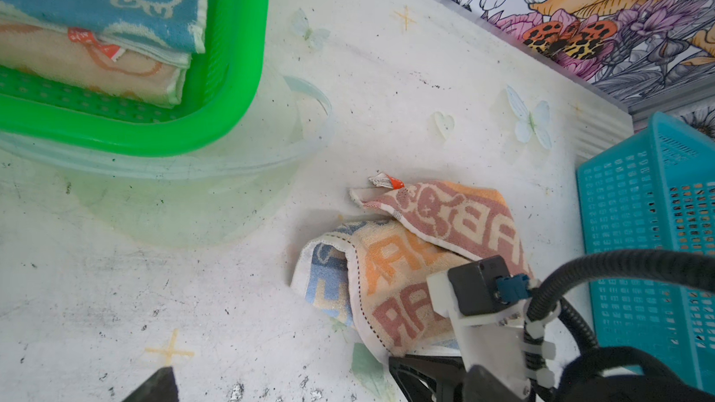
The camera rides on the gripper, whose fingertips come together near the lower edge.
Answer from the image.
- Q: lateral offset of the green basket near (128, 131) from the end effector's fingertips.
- It comes to 93mm left.
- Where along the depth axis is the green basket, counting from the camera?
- Close to 143mm.
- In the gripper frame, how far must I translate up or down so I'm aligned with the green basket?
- I'd say 59mm up.
